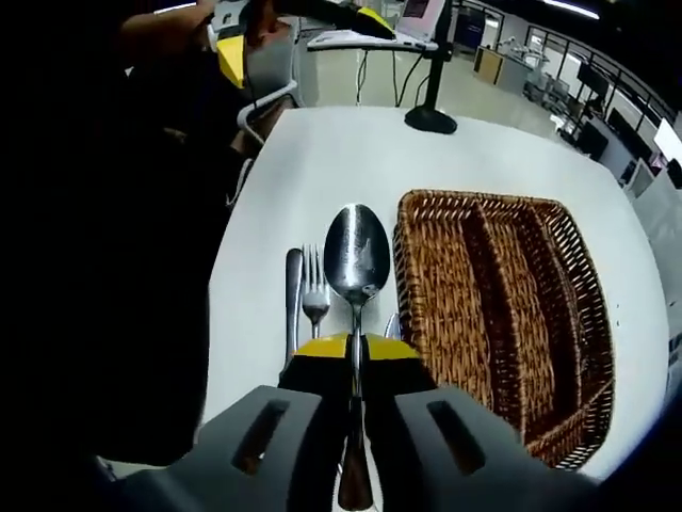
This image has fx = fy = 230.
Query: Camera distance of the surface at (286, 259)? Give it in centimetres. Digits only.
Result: 20.7
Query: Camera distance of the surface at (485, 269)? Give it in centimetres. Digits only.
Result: 18.5
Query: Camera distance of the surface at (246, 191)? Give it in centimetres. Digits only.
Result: 25.9
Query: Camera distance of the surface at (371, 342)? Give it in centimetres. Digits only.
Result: 10.1
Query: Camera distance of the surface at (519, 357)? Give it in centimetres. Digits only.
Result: 11.7
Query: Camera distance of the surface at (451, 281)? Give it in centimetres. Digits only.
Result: 19.7
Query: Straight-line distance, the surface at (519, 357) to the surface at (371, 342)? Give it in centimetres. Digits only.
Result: 12.4
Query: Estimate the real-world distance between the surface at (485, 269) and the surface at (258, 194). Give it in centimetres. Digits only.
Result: 26.3
